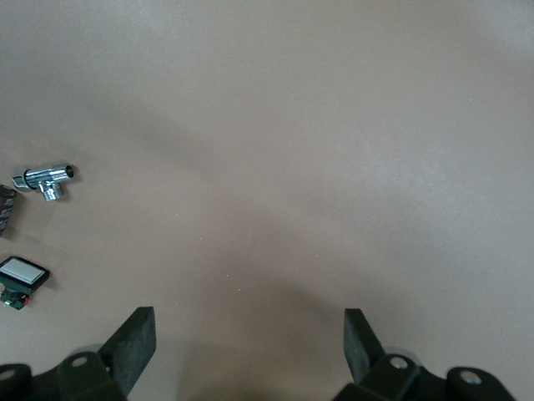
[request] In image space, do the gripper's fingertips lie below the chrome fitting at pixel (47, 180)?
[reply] Yes.
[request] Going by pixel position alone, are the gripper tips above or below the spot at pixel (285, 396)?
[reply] In the picture, the gripper tips are above the spot at pixel (285, 396).
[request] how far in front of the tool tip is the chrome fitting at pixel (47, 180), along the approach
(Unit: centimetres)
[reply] The chrome fitting at pixel (47, 180): 20.1 centimetres.
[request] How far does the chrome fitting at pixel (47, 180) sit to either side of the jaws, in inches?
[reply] Around 9.4 inches to the left.
